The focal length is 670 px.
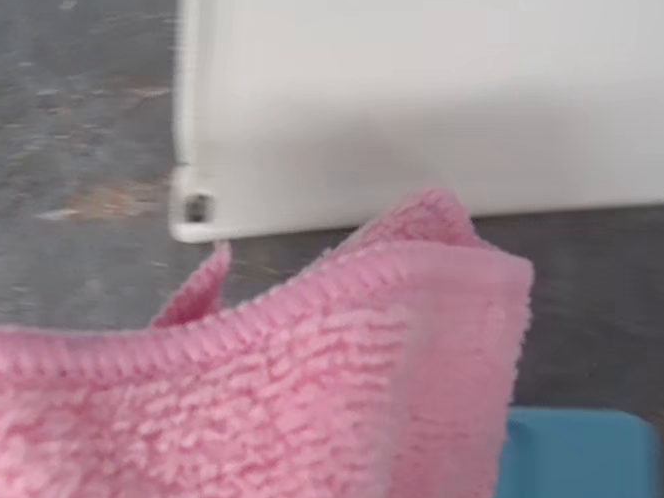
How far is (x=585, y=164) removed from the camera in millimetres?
182

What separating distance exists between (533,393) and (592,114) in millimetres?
67

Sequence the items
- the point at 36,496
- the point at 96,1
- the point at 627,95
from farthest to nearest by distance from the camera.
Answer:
the point at 96,1, the point at 627,95, the point at 36,496

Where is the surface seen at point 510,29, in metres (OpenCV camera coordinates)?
(0.045, -0.051, 0.196)

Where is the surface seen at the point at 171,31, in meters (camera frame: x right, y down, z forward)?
(-0.050, -0.060, 0.214)

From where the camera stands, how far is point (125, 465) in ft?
0.230

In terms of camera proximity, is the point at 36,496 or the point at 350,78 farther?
the point at 350,78

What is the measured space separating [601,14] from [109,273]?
0.146 meters

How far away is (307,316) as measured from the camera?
8.3 centimetres

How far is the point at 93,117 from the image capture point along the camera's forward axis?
8.29 inches

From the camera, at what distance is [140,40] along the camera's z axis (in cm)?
21.6

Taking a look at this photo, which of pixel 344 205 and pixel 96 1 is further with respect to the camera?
pixel 96 1

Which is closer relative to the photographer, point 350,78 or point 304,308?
point 304,308

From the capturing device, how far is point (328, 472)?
0.246 feet

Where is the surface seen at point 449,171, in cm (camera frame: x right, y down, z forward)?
(2.9, -1.7, 18.7)

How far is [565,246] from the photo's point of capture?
6.98 inches

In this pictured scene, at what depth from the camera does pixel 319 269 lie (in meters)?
0.090

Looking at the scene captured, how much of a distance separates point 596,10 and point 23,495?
0.590 feet

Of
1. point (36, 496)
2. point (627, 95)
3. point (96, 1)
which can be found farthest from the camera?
point (96, 1)

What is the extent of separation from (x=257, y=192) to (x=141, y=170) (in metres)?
0.038

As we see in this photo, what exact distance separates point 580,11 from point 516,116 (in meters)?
0.030

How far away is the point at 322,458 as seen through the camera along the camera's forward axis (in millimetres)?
75
